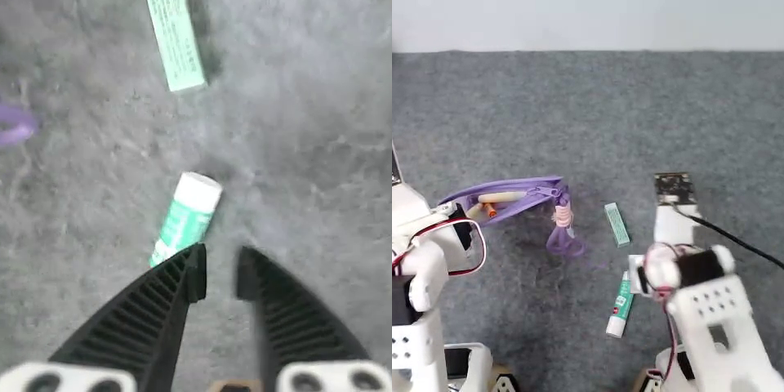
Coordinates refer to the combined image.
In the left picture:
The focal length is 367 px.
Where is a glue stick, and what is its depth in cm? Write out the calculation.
Position in the image: (187, 215)
Edge pixels: (166, 216), (206, 231)
Apparent size = √((206 − 166)² + (231 − 216)²) = 43 px
True size ≈ 2.1 cm
Depth = focal length × true size / apparent size = 367 × 2.1 / 43 = 17.9 cm
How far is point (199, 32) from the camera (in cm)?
17.3
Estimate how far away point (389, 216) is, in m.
0.179
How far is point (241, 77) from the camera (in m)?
0.175
